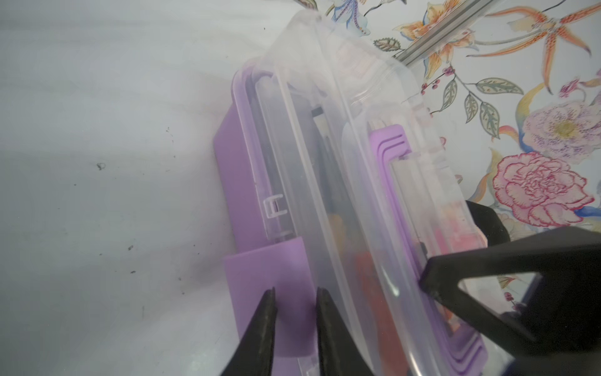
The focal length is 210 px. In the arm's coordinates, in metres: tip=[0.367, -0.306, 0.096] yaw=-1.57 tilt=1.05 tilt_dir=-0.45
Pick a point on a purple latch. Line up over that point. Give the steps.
Purple latch: at (270, 270)
Where the gripper would land: (295, 304)
Error right in the image ~ -0.014 m
Error up in the image ~ 0.013 m
Image right, in the arm's axes = (cos(yaw), sin(yaw)) = (cos(-1.57), sin(-1.57)) = (0.001, -1.000)
Image up, in the arm's axes = (-sin(yaw), cos(yaw)) = (1.000, 0.001)
Move = error right * image right + error up * image up = -0.014 * (0.001, -1.000) + 0.013 * (1.000, 0.001) = (0.013, 0.014) m
Goal = tip + move = (0.367, -0.306) + (0.013, 0.014) = (0.380, -0.292) m
Distance to move = sqrt(0.013**2 + 0.014**2) = 0.019 m
Lined up before the move (within 0.02 m)? 0.019 < 0.02, so yes
